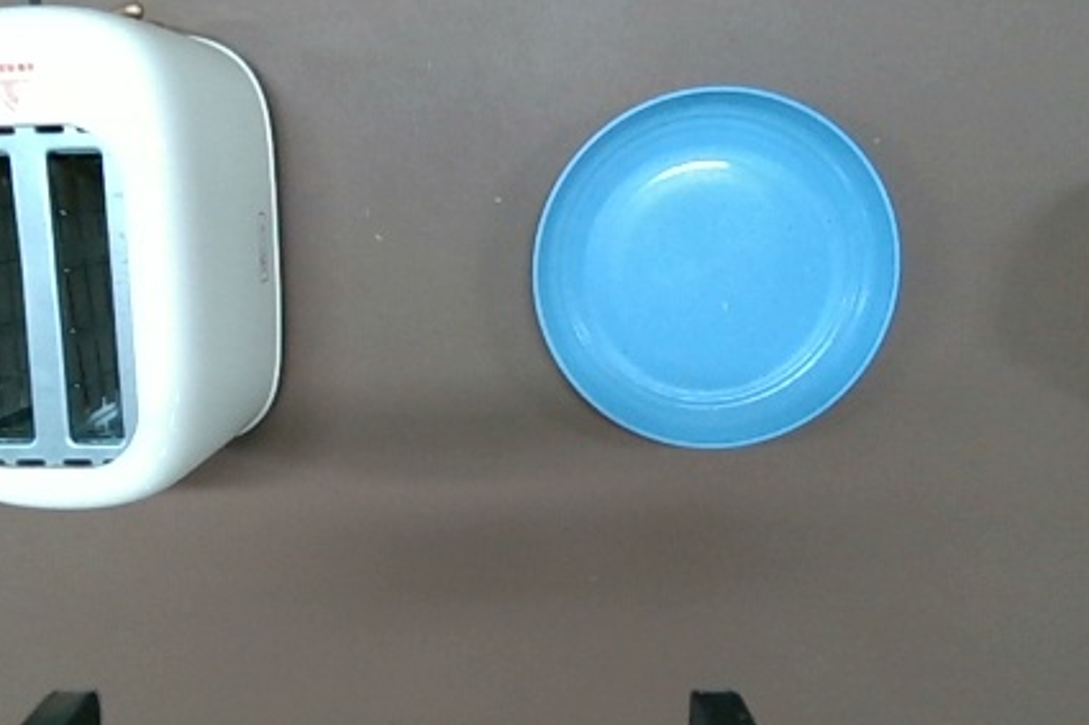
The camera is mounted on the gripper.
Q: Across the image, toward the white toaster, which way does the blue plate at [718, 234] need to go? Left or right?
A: left
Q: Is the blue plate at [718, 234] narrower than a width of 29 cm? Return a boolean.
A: True
